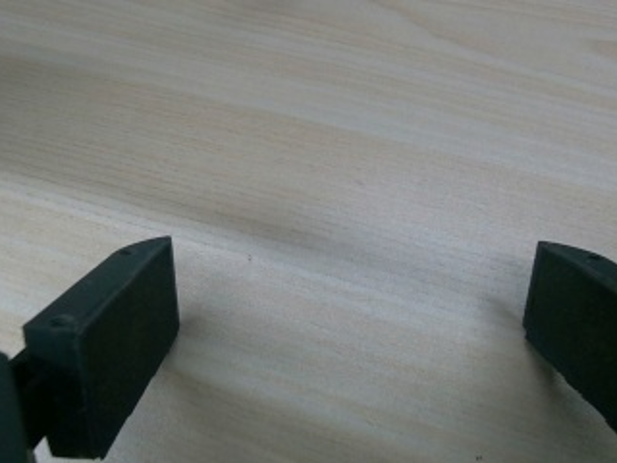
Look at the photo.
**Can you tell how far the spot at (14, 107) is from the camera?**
19.1 cm

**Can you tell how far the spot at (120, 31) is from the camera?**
21.6 cm

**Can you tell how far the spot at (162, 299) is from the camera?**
9.7 cm

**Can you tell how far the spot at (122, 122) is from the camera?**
18.6 cm

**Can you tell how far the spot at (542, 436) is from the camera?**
12.5 cm

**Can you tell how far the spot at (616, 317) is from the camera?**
8.0 cm

